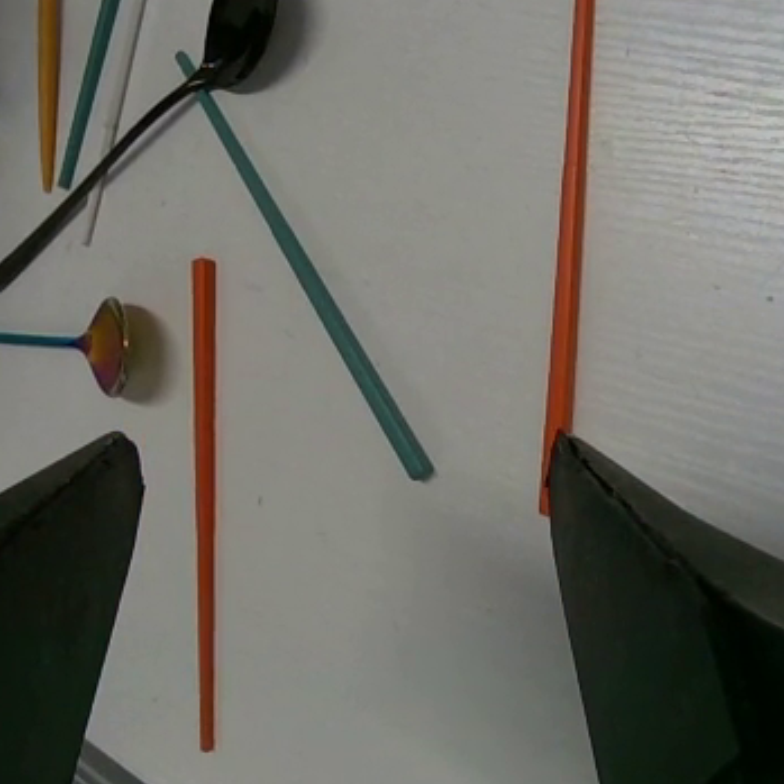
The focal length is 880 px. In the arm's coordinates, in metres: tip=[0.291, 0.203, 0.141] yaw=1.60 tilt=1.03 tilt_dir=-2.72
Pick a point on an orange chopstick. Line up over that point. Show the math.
Orange chopstick: at (582, 39)
Spot straight below the gripper: (593, 427)
Error right in the picture ~ -0.002 m
Error up in the picture ~ 0.113 m
Picture right, in the arm's axes = (cos(yaw), sin(yaw)) = (cos(1.60), sin(1.60)) = (-0.029, 1.000)
Picture up, in the arm's axes = (-sin(yaw), cos(yaw)) = (-1.000, -0.029)
Move = error right * picture right + error up * picture up = -0.002 * (-0.029, 1.000) + 0.113 * (-1.000, -0.029) = (-0.113, -0.005) m
New position = tip + move = (0.291, 0.203) + (-0.113, -0.005) = (0.178, 0.198) m
Length of the move = sqrt((-0.113)**2 + (-0.005)**2) = 0.113 m
Lined up before the move (within 0.02 m)? 0.113 >= 0.02, so no
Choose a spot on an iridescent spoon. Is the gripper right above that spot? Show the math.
Iridescent spoon: at (106, 344)
Spot straight below the gripper: (593, 427)
Error right in the picture ~ -0.193 m
Error up in the picture ~ 0.027 m
Picture right, in the arm's axes = (cos(yaw), sin(yaw)) = (cos(1.60), sin(1.60)) = (-0.029, 1.000)
Picture up, in the arm's axes = (-sin(yaw), cos(yaw)) = (-1.000, -0.029)
Move = error right * picture right + error up * picture up = -0.193 * (-0.029, 1.000) + 0.027 * (-1.000, -0.029) = (-0.021, -0.194) m
New position = tip + move = (0.291, 0.203) + (-0.021, -0.194) = (0.270, 0.009) m
Length of the move = sqrt((-0.021)**2 + (-0.194)**2) = 0.195 m
Lined up (within 0.02 m)? 0.195 >= 0.02, so no
